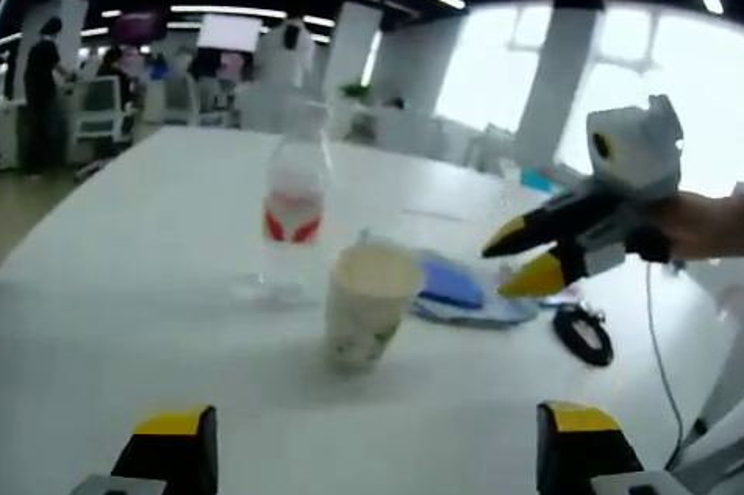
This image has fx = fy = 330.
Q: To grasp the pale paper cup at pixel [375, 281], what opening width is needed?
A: 55 mm.
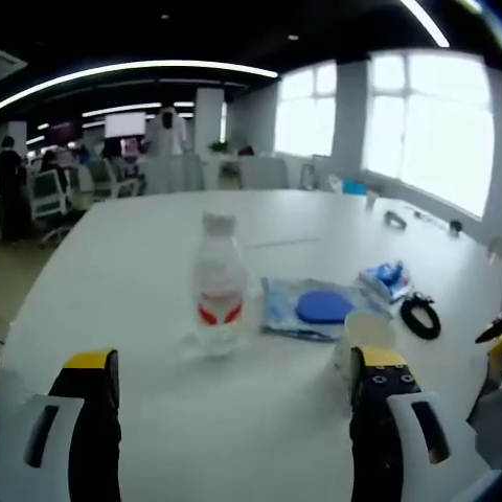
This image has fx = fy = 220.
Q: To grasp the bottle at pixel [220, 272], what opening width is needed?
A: 48 mm.
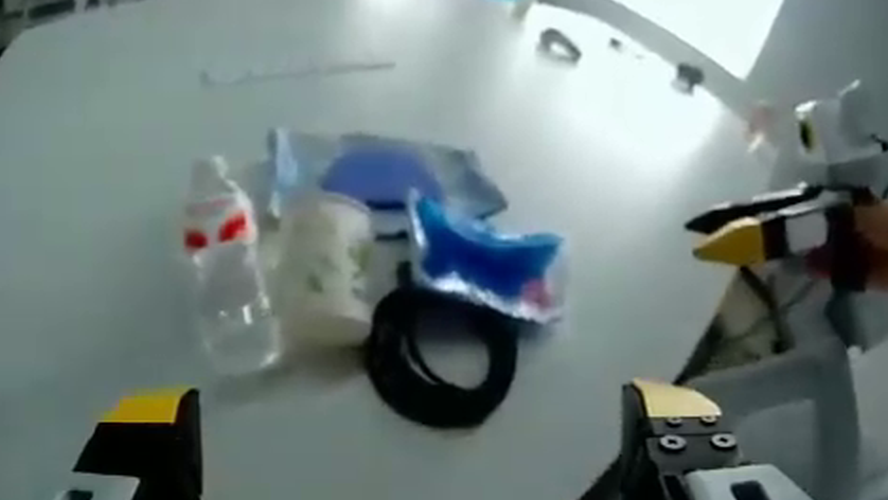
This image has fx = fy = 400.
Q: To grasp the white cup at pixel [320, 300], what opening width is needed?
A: 55 mm.
